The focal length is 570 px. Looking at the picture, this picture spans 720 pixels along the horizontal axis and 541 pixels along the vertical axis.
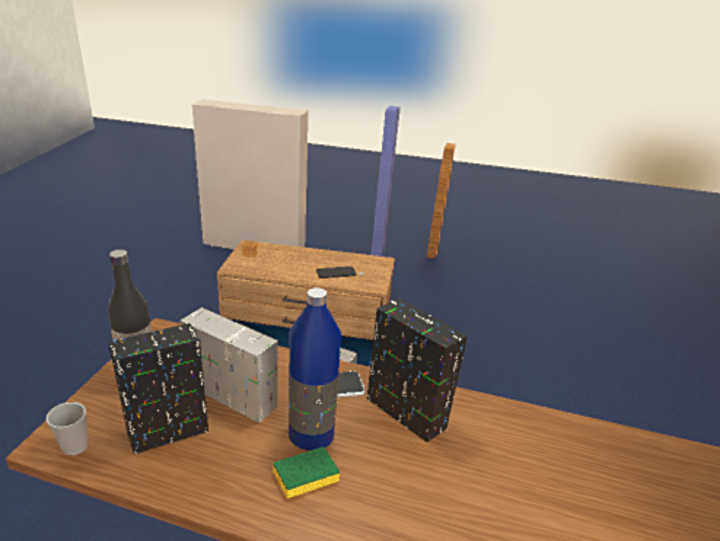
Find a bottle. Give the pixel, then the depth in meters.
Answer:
[314, 374], 0.938 meters

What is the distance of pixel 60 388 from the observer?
2266mm

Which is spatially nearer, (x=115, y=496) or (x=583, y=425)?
(x=115, y=496)

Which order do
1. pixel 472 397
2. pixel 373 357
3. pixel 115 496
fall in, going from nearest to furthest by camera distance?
pixel 115 496
pixel 373 357
pixel 472 397

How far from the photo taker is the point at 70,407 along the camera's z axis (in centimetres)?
96.9

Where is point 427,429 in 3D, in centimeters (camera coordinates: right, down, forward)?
(12.6, 29.9, 105.5)

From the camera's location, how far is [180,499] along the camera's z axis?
0.894m

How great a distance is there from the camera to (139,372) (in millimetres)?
905

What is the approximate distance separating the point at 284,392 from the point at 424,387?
0.304m

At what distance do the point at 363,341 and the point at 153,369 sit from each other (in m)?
1.515

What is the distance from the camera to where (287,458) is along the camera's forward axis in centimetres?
96.4

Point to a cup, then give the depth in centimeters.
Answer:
(72, 435), 92.9 centimeters

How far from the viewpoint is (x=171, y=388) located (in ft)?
3.122

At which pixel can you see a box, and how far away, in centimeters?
(161, 387), 93.9 centimeters

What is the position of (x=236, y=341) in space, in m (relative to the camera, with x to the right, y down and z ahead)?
(-0.226, 0.135, 1.030)

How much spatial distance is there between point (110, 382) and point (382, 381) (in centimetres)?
56.9

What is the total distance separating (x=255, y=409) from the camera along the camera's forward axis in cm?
106.0

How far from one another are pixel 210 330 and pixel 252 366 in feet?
0.380

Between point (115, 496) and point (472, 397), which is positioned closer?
point (115, 496)

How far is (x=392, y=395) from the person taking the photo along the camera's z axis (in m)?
1.100
